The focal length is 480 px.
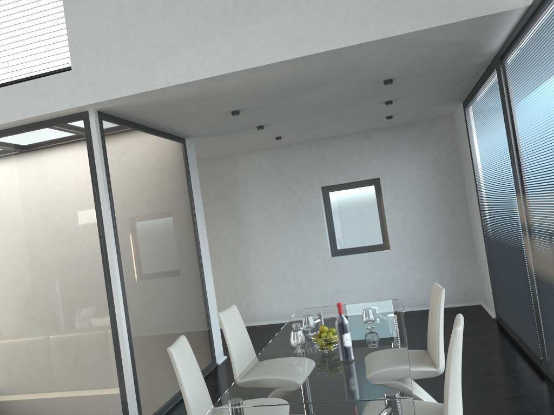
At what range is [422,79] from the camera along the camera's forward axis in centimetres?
451

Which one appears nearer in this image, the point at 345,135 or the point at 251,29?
the point at 251,29

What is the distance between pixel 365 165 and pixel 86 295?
14.7 feet

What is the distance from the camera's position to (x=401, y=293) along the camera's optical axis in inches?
277

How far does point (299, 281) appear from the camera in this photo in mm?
7373

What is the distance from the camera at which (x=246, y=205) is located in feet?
24.8

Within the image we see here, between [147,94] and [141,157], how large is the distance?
0.99 meters

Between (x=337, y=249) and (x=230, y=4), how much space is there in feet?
15.3

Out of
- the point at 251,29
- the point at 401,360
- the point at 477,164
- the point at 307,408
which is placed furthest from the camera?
the point at 477,164

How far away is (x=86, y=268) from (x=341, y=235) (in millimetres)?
4311

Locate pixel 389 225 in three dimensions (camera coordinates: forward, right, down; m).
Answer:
(7.05, 1.65, 0.27)

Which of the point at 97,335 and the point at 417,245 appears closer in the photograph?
the point at 97,335

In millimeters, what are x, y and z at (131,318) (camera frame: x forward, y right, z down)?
(4052, -1227, 934)

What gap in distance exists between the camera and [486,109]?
476 cm

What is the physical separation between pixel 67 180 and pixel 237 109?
1674mm

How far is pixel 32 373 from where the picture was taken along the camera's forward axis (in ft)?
13.5

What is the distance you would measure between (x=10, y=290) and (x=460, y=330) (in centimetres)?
371

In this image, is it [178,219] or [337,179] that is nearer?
[178,219]

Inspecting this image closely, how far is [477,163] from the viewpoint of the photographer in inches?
222

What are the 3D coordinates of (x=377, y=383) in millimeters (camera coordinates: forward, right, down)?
(2291, 482, 841)

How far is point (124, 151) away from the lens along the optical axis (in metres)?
4.33

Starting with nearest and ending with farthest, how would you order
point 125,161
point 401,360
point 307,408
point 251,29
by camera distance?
point 307,408
point 401,360
point 251,29
point 125,161

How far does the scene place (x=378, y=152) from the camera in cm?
709
